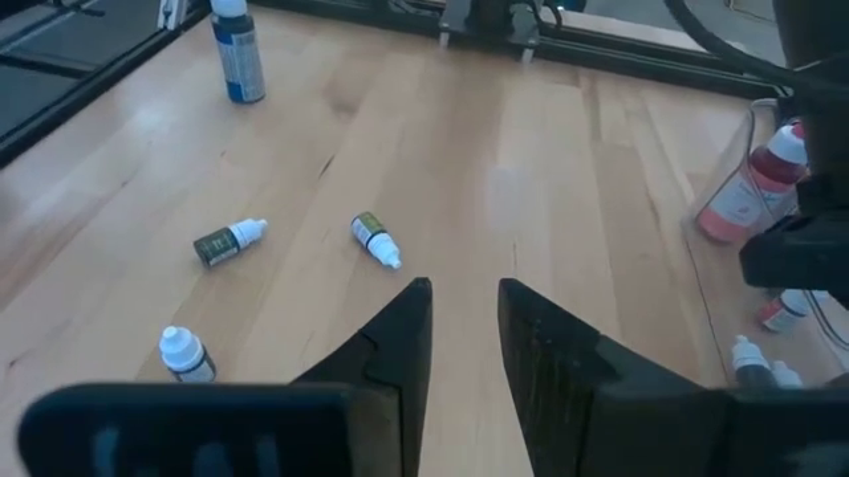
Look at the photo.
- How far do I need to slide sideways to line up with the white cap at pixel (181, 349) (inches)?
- left 5.0 inches
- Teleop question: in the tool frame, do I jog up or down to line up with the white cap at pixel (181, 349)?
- down
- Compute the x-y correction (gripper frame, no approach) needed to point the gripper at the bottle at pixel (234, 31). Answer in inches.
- left 6.7 inches / up 3.7 inches
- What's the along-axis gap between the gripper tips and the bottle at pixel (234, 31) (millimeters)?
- around 303 millimeters
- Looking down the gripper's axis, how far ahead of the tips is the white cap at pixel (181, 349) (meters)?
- around 0.077 meters
